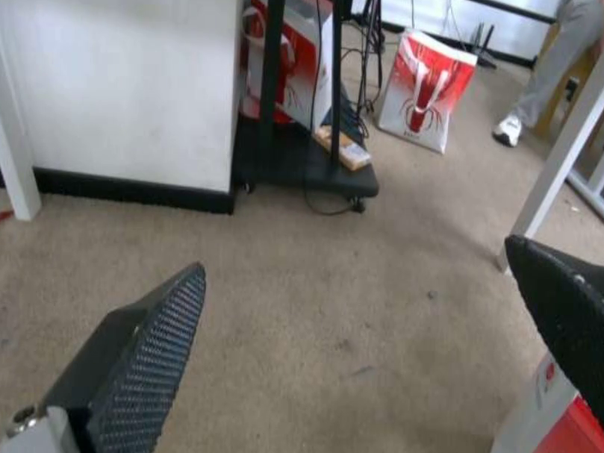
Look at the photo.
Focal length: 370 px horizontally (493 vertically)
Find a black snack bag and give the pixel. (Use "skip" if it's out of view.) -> skip
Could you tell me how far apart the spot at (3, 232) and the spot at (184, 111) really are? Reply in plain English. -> It comes to 42.3 centimetres.
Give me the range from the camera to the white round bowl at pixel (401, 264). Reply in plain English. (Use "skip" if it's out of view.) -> skip
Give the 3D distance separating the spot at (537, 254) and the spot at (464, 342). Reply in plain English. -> Around 80.9 centimetres, point to point.
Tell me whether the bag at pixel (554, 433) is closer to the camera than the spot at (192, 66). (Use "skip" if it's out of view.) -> yes
